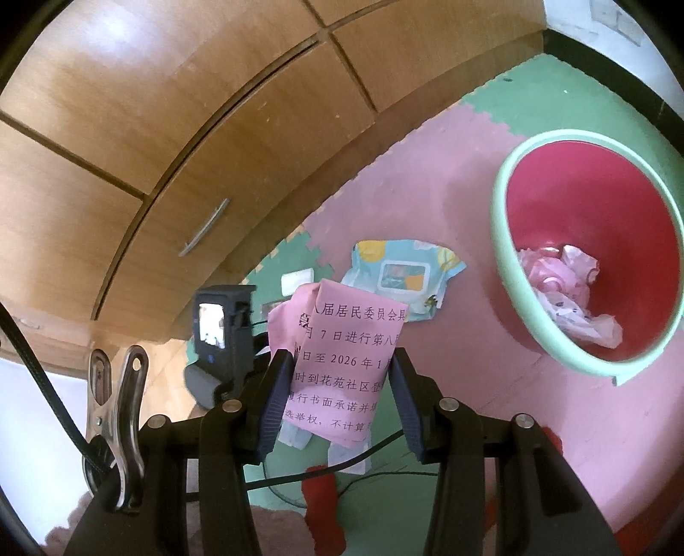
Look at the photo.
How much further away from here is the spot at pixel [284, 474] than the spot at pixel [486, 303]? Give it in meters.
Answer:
0.076 m
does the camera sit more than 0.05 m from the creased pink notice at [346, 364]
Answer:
Yes
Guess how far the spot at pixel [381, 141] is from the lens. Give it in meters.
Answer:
0.543 m
